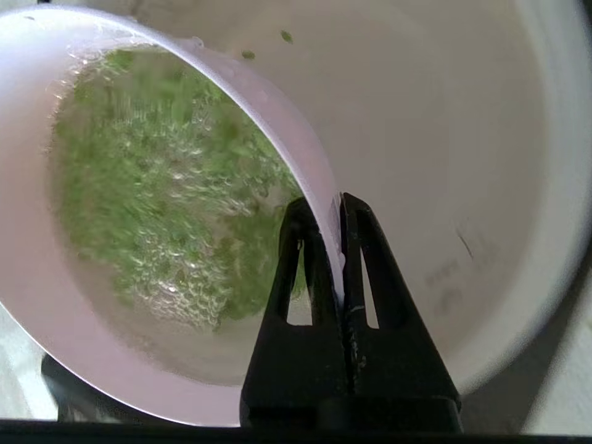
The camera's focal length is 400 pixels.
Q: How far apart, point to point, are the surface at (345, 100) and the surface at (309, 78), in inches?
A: About 1 in, straight-line.
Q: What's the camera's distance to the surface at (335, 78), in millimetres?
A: It's 257 mm away.
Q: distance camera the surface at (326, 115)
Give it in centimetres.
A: I'd say 27 cm.
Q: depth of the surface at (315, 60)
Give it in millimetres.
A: Maybe 259 mm.
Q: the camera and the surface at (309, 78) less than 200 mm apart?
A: nope
